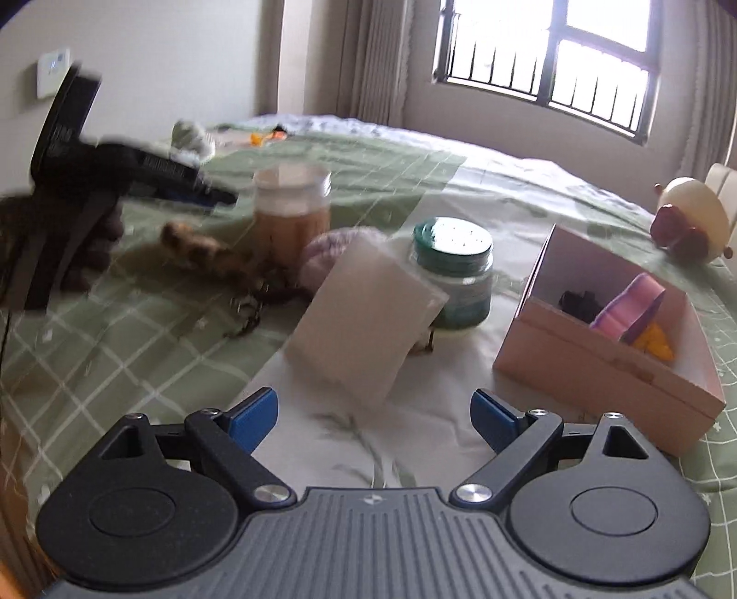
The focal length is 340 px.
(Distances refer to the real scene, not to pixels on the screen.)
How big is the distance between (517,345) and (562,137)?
2024 millimetres

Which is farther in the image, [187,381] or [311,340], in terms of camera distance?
[311,340]

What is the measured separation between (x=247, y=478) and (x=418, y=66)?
237.2 cm

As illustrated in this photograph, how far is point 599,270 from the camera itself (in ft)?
1.10

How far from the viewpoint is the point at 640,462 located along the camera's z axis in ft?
0.18

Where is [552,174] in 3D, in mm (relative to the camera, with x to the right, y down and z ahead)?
(584, -445, 944)

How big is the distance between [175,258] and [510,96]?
2092 mm

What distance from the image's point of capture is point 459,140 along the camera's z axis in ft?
6.31

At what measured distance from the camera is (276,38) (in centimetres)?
130.6

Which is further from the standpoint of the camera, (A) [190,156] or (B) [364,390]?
(A) [190,156]

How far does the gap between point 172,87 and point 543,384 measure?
1.62 metres

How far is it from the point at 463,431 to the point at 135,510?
199 mm

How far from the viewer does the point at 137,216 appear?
0.42m

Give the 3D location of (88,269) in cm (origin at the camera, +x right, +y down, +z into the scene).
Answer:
(-20.8, -3.1, 18.6)

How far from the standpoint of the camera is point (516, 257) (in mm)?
419

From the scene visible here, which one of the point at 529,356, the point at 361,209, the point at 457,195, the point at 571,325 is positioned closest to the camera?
the point at 571,325

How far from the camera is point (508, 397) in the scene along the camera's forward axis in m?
0.23

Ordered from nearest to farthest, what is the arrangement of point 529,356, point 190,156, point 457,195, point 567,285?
point 529,356
point 567,285
point 457,195
point 190,156

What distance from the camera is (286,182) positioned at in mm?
282

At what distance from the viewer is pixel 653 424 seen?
190mm

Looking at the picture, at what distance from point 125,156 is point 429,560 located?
255 millimetres

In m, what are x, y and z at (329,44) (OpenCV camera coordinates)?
(-0.272, -1.691, 1.674)

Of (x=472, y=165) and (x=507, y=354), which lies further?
(x=472, y=165)
